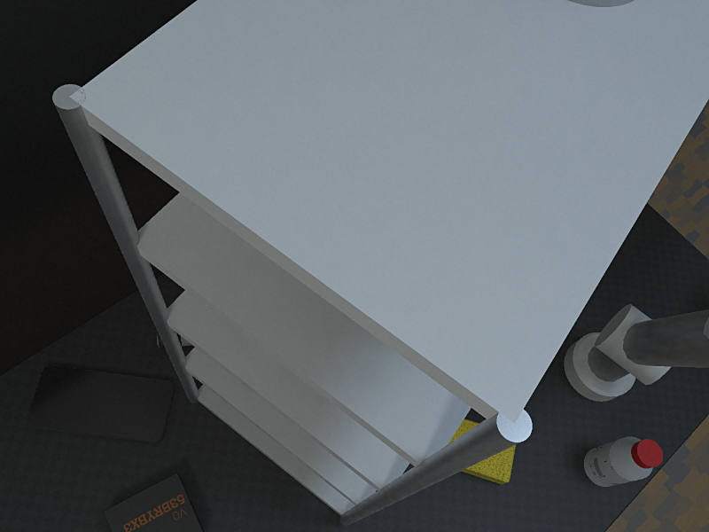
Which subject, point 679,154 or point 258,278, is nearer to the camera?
point 258,278

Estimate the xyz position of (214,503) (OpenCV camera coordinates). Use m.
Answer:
(-0.161, 0.271, 0.718)

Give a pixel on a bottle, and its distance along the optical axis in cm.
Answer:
(622, 461), 71.4 cm

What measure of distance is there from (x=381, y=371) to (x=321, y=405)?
0.14 metres

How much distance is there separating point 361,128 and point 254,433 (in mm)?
540

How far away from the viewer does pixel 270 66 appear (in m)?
0.30

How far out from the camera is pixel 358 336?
0.39 m

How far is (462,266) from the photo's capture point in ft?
0.86

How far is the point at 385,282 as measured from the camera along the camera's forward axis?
0.837ft

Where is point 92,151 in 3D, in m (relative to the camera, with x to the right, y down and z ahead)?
(-0.125, -0.055, 0.300)

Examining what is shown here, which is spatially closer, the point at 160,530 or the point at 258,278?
the point at 258,278

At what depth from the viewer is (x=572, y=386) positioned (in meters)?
0.83

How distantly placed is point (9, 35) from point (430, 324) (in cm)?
48.8

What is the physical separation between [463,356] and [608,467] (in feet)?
1.93

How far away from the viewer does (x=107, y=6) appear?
0.58 meters

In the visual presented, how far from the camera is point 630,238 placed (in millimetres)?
950

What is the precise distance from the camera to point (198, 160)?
26.8 cm

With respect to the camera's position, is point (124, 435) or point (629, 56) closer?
point (629, 56)
